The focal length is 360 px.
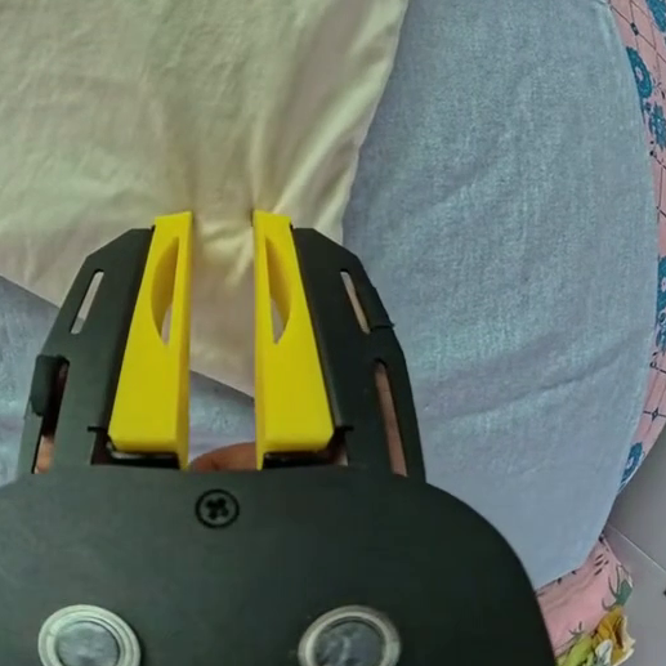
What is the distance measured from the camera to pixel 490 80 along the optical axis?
17.8 centimetres

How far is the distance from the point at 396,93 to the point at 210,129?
10.4 centimetres

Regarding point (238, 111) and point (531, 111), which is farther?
point (531, 111)

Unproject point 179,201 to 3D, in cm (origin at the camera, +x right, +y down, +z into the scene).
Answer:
(-7.1, -6.1, 15.0)

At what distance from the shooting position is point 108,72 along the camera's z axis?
128 millimetres

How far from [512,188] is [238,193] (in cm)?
16.3

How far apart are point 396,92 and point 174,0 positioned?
0.14m

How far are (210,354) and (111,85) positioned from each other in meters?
0.16

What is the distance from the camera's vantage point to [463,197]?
192 mm

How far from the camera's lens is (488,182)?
194mm

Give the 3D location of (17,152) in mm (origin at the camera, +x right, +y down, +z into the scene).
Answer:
(-171, -92, 126)

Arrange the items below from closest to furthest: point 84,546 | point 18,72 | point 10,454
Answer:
point 84,546, point 18,72, point 10,454

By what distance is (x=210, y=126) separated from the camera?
0.14 m

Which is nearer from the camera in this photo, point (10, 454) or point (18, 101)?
point (18, 101)

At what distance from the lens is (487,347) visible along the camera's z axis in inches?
8.65

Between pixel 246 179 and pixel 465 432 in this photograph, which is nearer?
pixel 246 179

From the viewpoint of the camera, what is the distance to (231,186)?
0.15 meters

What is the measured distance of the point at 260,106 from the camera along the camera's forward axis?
0.14 metres

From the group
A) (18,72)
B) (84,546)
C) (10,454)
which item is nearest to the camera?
(84,546)

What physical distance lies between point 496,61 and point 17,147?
29.8 centimetres

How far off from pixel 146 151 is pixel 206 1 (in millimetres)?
94

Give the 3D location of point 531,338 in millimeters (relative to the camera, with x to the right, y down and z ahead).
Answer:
(131, 10, 227)

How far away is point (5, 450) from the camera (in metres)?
0.17
